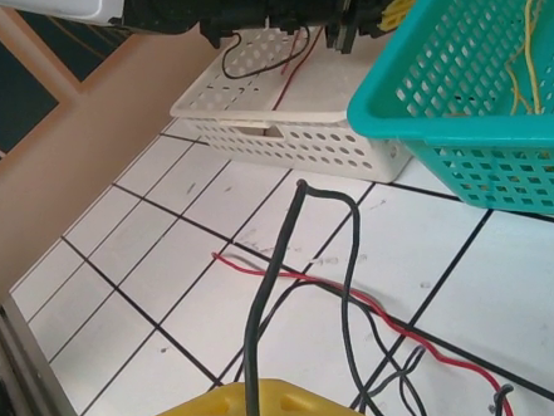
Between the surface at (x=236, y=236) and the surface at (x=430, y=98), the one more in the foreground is the surface at (x=430, y=98).
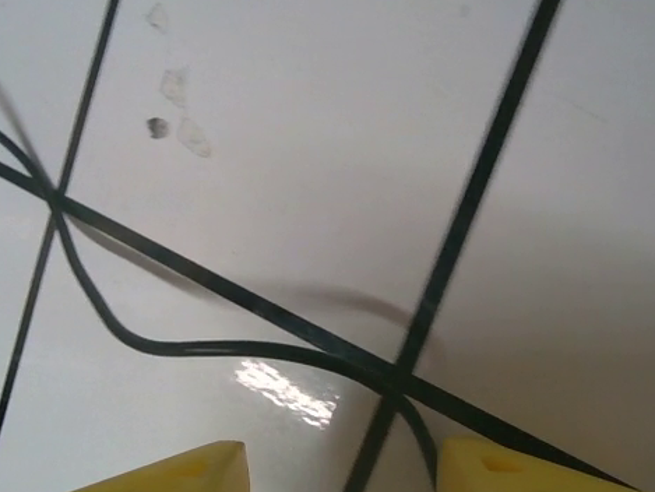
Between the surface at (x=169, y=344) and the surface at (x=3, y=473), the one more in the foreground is the surface at (x=169, y=344).
